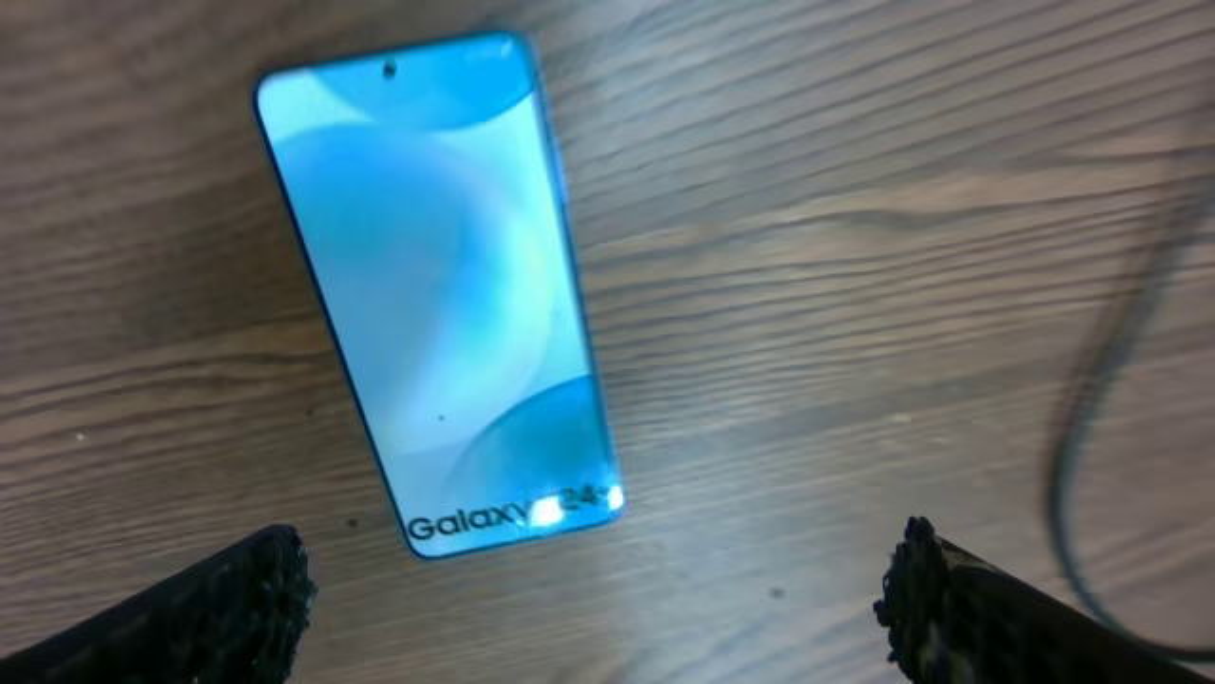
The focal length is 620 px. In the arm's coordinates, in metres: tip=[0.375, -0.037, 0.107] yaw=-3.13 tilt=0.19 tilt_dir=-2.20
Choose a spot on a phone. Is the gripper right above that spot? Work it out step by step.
Phone: pixel (407, 133)
Spot straight below the gripper: (569, 354)
Offset right in the image ≈ -0.043 m
Offset up in the image ≈ 0.064 m
Image right, in the arm's axes = (cos(yaw), sin(yaw)) = (cos(-3.13), sin(-3.13)) = (-1.000, -0.012)
Image up, in the arm's axes = (-sin(yaw), cos(yaw)) = (0.012, -1.000)
Move = offset right × image right + offset up × image up = -0.043 × (-1.000, -0.012) + 0.064 × (0.012, -1.000) = (0.044, -0.063) m
Target = tip + move = (0.375, -0.037) + (0.044, -0.063) = (0.419, -0.100) m
Length of the move = √(0.044² + (-0.063)²) = 0.077 m
Lined up (within 0.02 m)? 0.077 ≥ 0.02, so no
